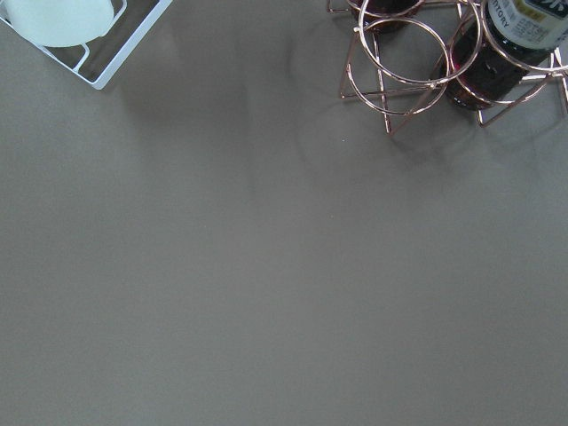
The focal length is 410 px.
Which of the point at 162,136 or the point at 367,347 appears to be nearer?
the point at 367,347

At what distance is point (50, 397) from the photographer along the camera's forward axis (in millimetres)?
365

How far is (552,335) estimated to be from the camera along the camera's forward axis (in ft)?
1.211

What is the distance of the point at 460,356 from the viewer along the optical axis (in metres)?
0.367

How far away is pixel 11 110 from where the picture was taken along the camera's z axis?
1.302 ft

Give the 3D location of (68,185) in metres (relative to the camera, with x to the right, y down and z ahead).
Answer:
(-0.202, -0.028, 0.387)

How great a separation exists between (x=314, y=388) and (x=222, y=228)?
0.165 m

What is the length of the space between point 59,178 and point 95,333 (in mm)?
148

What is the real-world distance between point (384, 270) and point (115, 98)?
0.302m

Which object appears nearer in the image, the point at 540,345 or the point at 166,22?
the point at 540,345

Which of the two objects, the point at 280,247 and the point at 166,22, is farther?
the point at 166,22

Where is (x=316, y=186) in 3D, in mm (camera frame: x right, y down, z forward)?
(30, -27, 387)

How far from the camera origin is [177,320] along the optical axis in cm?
37.3

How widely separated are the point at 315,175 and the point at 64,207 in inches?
9.31

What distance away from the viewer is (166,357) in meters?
0.369

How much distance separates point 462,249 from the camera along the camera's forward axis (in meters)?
0.379

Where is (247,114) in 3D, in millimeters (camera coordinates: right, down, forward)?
(-36, -97, 396)

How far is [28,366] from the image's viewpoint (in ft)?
1.207

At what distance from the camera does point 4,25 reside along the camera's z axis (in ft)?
1.328

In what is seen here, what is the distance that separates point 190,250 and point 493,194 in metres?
0.286

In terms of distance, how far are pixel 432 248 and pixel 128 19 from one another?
14.25 inches
